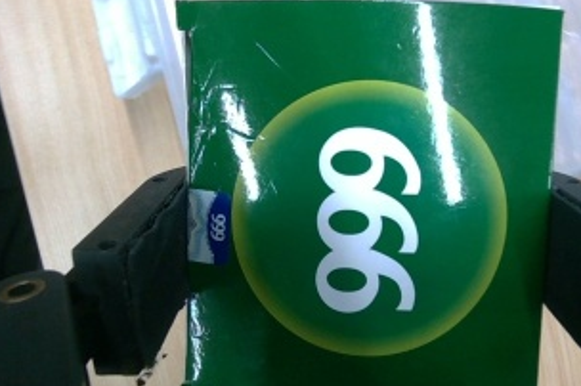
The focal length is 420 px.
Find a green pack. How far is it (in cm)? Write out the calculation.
Pixel: (373, 104)
Endpoints: (192, 195), (547, 195)
Apparent size = 547 − 192 = 355 px
Real size ≈ 7.1 cm
Distance = focal length × real size / apparent size = 420 × 7.1 / 355 = 8.4 cm
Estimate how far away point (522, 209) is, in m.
0.083
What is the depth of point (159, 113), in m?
0.301
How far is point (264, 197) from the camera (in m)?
0.083
